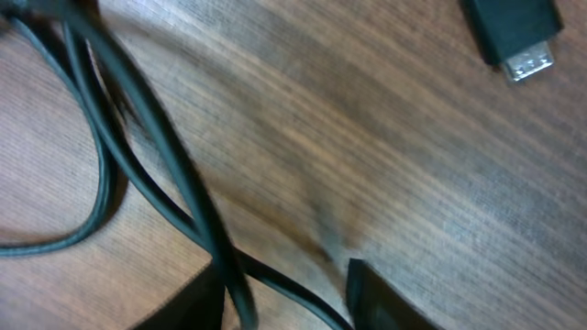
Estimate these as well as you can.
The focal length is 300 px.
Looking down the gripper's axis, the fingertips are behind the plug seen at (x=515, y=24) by 1 centimetre.
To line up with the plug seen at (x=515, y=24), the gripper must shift right.
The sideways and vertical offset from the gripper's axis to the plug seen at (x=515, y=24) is 56 mm to the right and 72 mm up.
